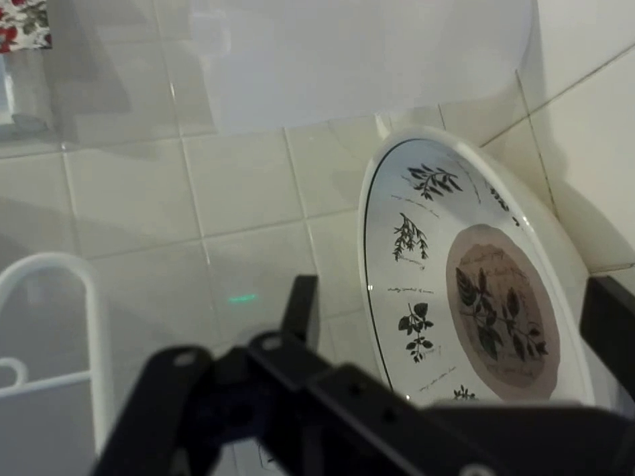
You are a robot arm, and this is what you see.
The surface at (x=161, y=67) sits 55.9 centimetres from the camera.
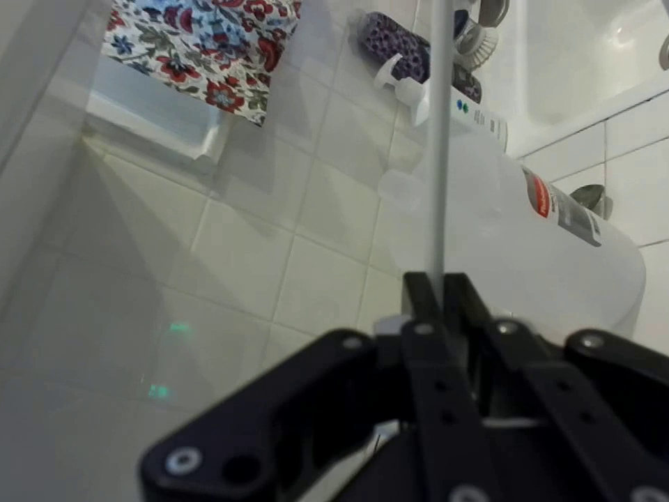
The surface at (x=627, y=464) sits 7.4 centimetres from the camera.
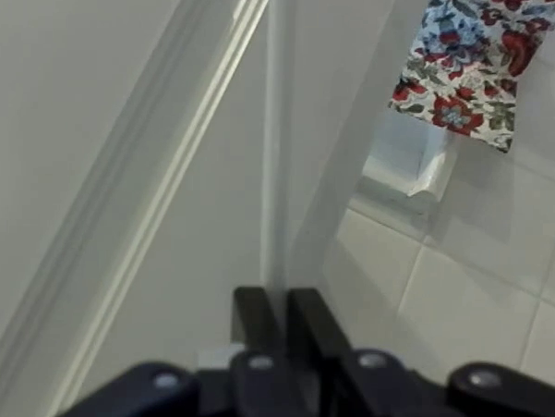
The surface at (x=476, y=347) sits 60.8 centimetres from the camera.
